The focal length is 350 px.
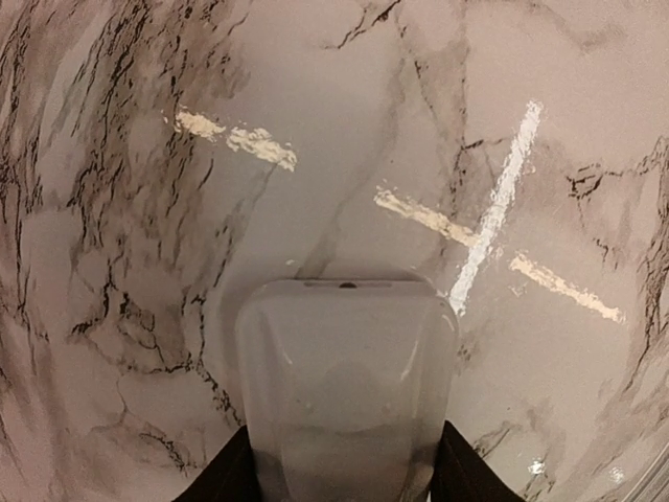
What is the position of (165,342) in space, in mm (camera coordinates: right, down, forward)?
(-49, 23, 88)

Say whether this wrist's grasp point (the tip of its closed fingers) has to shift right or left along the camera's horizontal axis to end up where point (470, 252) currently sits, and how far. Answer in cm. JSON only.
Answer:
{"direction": "right", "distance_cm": 3.1}

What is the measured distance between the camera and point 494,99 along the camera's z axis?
7.5 cm

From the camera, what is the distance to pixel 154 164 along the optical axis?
0.078m

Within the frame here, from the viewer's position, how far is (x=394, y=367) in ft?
0.228

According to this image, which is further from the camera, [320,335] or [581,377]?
[581,377]

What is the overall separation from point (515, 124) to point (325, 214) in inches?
2.07

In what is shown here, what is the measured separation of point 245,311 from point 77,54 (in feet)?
0.292

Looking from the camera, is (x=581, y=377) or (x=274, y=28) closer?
(x=274, y=28)

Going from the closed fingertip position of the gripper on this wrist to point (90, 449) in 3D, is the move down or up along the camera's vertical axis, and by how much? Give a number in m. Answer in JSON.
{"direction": "down", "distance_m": 0.020}

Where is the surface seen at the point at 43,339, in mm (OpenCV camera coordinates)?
(-101, 28, 89)

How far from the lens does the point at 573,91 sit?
0.074m

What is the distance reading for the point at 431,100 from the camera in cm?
7.5

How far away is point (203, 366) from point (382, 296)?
0.179ft

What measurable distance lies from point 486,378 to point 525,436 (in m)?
0.033

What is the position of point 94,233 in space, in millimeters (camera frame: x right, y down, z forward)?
(-68, -7, 81)

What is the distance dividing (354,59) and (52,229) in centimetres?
9.7

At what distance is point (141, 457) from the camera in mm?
98

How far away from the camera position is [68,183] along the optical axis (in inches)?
3.08

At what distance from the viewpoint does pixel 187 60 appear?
72 millimetres

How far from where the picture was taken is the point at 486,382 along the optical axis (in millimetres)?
91

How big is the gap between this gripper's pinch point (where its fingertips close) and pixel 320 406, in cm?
3.2

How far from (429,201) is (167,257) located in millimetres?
66

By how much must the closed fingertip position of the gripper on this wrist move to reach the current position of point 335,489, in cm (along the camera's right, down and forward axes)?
(-0.3, 0.3, -2.0)
